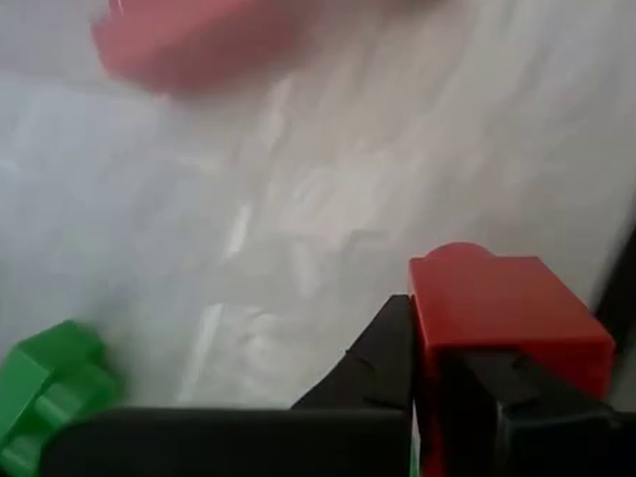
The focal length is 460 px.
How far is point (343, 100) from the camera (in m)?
0.182
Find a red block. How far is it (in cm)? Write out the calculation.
Location: (193, 29)
Endpoints: (93, 34), (293, 34)
Size in the image = 293 - 93 = 200 px
Real size ≈ 8.5 cm
Distance = focal length · real size / size in the image = 460 · 8.5 / 200 = 19.6 cm
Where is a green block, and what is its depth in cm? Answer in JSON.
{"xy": [53, 384], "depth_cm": 18.2}
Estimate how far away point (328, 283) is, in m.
0.189
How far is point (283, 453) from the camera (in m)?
0.035
